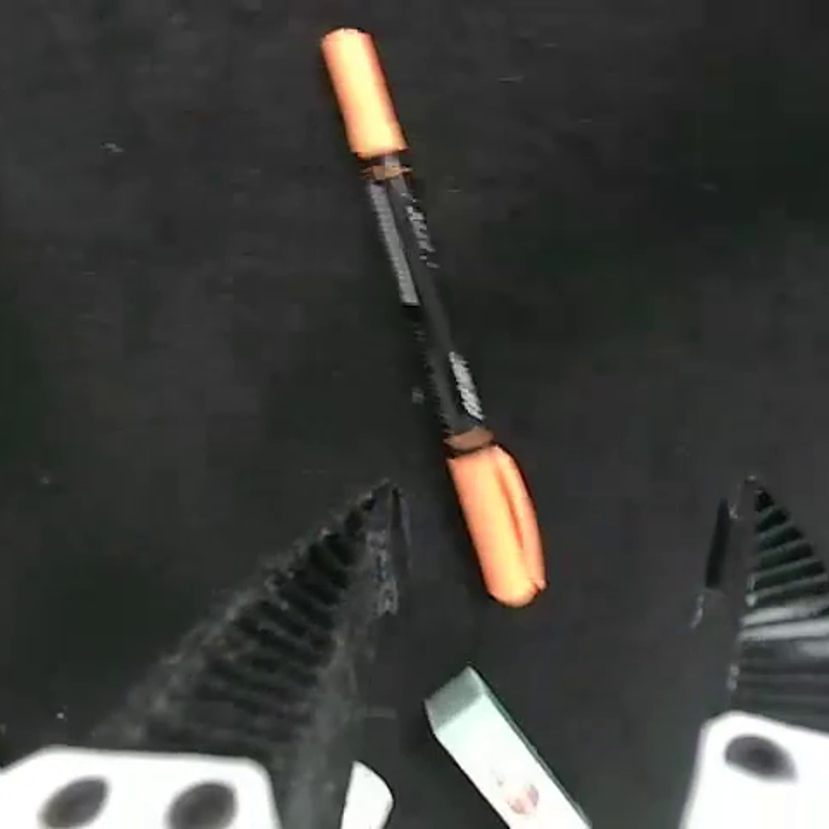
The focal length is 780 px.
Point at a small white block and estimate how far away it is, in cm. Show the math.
Pixel: (498, 760)
Edges: (476, 787), (531, 745)
Apparent size = √((531 − 476)² + (787 − 745)²) = 69 px
Actual size ≈ 1.8 cm
Distance = focal length × actual size ÷ apparent size = 780 × 1.8 ÷ 69 = 20.3 cm
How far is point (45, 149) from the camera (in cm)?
16.8
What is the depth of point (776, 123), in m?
0.227
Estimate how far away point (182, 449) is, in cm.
18.7
